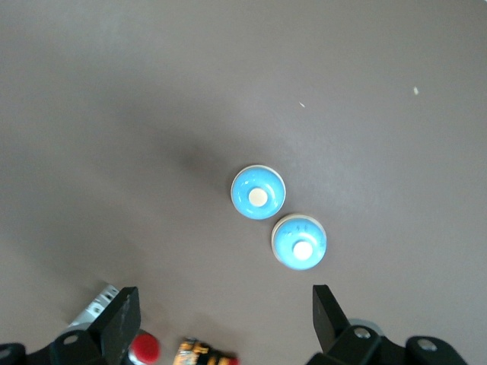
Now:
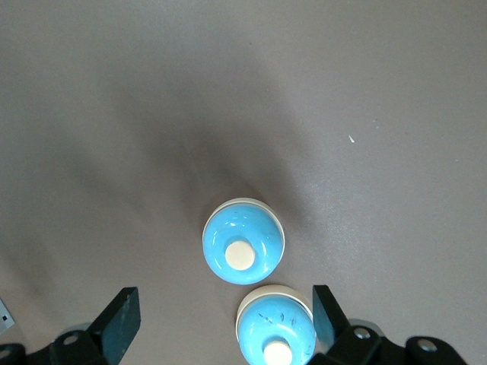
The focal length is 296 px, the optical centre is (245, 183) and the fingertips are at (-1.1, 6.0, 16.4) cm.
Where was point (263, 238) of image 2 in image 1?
[268, 182]
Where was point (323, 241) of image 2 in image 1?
[308, 175]
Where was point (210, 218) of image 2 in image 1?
[232, 185]
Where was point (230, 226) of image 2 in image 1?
[245, 183]
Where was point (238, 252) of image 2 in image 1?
[256, 196]
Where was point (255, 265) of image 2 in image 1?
[269, 200]
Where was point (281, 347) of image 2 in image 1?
[303, 243]
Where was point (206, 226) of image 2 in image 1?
[231, 191]
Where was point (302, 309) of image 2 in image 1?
[308, 220]
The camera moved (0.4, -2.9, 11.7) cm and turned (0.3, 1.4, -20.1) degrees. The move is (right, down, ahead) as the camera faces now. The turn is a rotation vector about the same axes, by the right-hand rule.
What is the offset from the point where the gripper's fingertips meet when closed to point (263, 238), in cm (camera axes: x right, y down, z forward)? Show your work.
Same point in image 1: (268, 182)
Lens distortion: small
With the camera's turn undone = (268, 182) rotated by (-0.3, -1.4, 20.1) degrees = (260, 190)
Parallax in y = 190 − 238 = -48 px
Pixels from centre = 190 − 183 = 7 px
Depth = (focal length × move down − pixels from centre × move ahead) / parallax = (296 × (-2.9) − 7 × 11.7) / (-48) = (-858.4 − 81.9) / (-48) = -940.3 / (-48) = 19.6 cm
Right of the camera = (x − centre x) × depth / focal length = (263 − 245) × 19.6 / 296 = 1.2 cm
Down from the camera = (y − centre y) × depth / focal length = (238 − 183) × 19.6 / 296 = 3.6 cm
Offset = (right, down, depth) − fingertips = (1.2, 3.6, 19.6) − (-1.1, 6.0, 16.4) = (2.3, -2.4, 3.2) cm
Would the fingertips close on that exact spot? no
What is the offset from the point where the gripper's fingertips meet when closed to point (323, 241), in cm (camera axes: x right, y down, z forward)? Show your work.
Same point in image 1: (308, 175)
Lens distortion: small
With the camera's turn undone = (308, 175) rotated by (-0.3, -1.4, 20.1) degrees = (299, 197)
Parallax in y = 197 − 241 = -44 px
Pixels from centre = 197 − 183 = 14 px
Depth = (focal length × move down − pixels from centre × move ahead) / parallax = (296 × (-2.9) − 14 × 11.7) / (-44) = (-858.4 − 163.8) / (-44) = -1022.2 / (-44) = 23.2 cm
Right of the camera = (x − centre x) × depth / focal length = (323 − 245) × 23.2 / 296 = 6.1 cm
Down from the camera = (y − centre y) × depth / focal length = (241 − 183) × 23.2 / 296 = 4.5 cm
Offset = (right, down, depth) − fingertips = (6.1, 4.5, 23.2) − (-1.1, 6.0, 16.4) = (7.2, -1.5, 6.8) cm
Would the fingertips close on that exact spot? no
